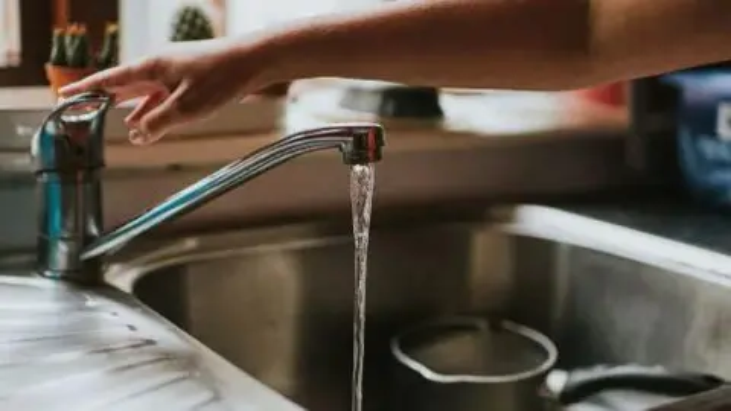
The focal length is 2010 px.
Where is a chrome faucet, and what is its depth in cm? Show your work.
Pixel: (84, 181)
Endpoints: (41, 203), (383, 136)
Span in pixels = sqrt((383 - 41)^2 + (203 - 136)^2) = 349 px
Actual span: about 25.2 cm
Depth = focal length * actual span / span in pixels = 2010 * 25.2 / 349 = 145.1 cm
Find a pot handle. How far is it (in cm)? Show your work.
Pixel: (628, 381)
Endpoints: (547, 384), (724, 381)
Span in pixels = sqrt((724 - 547)^2 + (384 - 381)^2) = 177 px
Actual span: about 12.6 cm
Depth = focal length * actual span / span in pixels = 2010 * 12.6 / 177 = 143.1 cm
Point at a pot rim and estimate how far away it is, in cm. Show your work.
Pixel: (477, 378)
Endpoints: (392, 352), (558, 353)
Span in pixels = sqrt((558 - 392)^2 + (353 - 352)^2) = 166 px
Actual span: about 13.5 cm
Depth = focal length * actual span / span in pixels = 2010 * 13.5 / 166 = 163.5 cm
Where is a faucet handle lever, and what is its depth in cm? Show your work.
Pixel: (72, 134)
Endpoints: (41, 171), (107, 93)
Span in pixels = sqrt((107 - 41)^2 + (171 - 93)^2) = 102 px
Actual span: about 7.3 cm
Depth = focal length * actual span / span in pixels = 2010 * 7.3 / 102 = 143.9 cm
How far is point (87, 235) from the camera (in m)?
1.489
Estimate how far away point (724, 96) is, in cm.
172.8
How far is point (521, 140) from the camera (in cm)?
179.2
